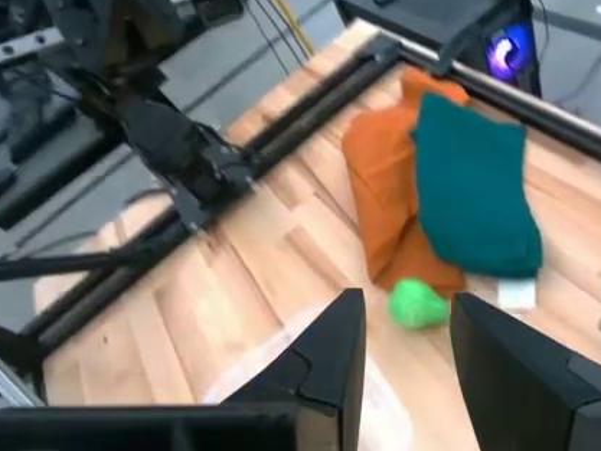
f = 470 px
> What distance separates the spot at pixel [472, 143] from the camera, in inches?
I'd estimate 21 inches.
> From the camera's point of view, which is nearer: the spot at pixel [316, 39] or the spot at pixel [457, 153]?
The spot at pixel [457, 153] is closest.
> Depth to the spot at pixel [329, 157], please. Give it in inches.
28 inches.
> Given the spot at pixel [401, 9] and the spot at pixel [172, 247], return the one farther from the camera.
The spot at pixel [401, 9].
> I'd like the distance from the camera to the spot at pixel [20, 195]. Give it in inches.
I'd estimate 38 inches.
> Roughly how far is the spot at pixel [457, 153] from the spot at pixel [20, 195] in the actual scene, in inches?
Just about 33 inches.
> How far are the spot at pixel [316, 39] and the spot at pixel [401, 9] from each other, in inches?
Somewhere around 66 inches.
